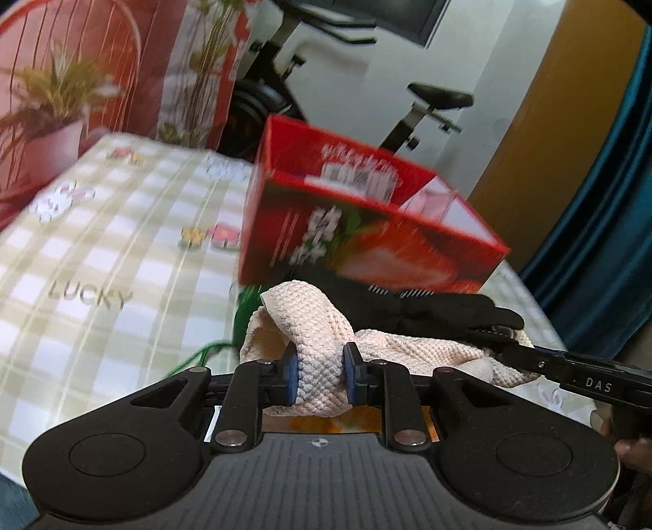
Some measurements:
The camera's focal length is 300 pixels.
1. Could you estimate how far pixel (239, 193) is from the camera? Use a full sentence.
The camera is separated from pixel (239, 193) by 17.8 inches.
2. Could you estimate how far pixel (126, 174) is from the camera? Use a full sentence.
The camera is separated from pixel (126, 174) by 15.2 inches.
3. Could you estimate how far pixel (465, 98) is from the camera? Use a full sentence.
The camera is separated from pixel (465, 98) by 32.6 inches.
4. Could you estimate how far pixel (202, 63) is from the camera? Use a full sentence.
The camera is separated from pixel (202, 63) by 25.6 inches.
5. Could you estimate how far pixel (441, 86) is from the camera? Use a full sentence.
The camera is separated from pixel (441, 86) by 43.4 inches.
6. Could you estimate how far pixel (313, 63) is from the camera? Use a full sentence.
The camera is separated from pixel (313, 63) by 44.4 inches.
